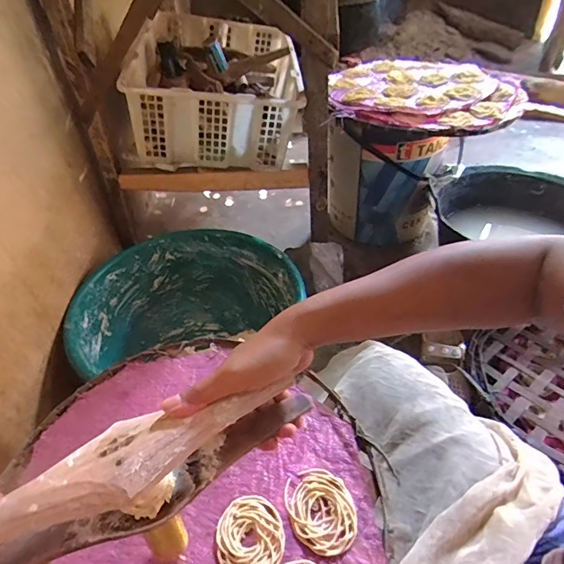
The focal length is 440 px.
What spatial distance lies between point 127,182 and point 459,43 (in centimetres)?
216.2

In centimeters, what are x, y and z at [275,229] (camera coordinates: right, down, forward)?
(-1.9, -15.8, 132.0)

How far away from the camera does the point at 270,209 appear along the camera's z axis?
1406mm

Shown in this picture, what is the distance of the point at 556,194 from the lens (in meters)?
1.16

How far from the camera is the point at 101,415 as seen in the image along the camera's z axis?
0.54 m

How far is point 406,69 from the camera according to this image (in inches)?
41.70

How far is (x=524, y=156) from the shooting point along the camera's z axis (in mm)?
1665

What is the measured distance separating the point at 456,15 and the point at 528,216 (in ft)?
5.67

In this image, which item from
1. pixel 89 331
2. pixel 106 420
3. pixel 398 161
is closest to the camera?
pixel 106 420

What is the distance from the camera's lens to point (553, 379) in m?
0.82

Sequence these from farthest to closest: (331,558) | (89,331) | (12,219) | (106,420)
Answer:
(89,331) > (12,219) > (106,420) > (331,558)

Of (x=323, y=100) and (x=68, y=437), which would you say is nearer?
(x=68, y=437)

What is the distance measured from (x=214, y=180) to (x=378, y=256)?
1.566 feet

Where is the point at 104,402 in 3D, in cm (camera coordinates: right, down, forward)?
(-22.5, 15.3, 55.1)

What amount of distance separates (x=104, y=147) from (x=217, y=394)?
0.78 m

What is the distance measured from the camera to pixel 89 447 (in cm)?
34.0

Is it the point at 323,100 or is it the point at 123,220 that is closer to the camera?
the point at 323,100

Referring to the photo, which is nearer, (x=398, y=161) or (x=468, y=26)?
(x=398, y=161)

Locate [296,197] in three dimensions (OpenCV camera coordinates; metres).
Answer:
(0.043, -0.266, 1.382)

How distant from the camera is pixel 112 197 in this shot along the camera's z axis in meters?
1.01

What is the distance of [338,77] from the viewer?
103.9 cm

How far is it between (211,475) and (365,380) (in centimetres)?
35.6

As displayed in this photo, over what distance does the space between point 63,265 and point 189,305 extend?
310 mm
